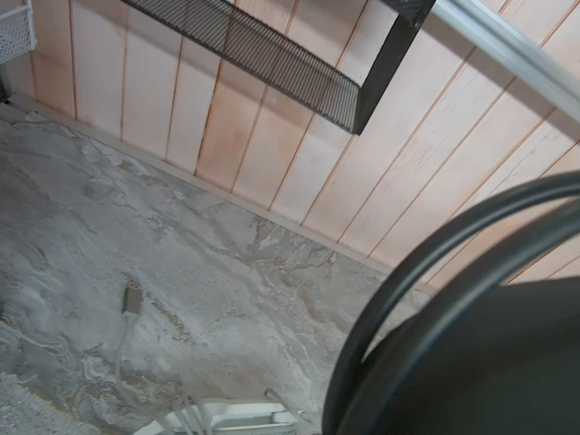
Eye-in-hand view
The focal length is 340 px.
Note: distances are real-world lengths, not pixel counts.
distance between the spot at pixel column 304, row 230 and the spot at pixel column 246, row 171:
13.7 cm
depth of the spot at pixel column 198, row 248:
51.1 cm
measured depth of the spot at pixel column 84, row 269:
43.7 cm
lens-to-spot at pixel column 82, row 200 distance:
49.5 cm
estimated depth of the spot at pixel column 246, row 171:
59.9 cm
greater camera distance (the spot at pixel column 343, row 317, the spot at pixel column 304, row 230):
The spot at pixel column 304, row 230
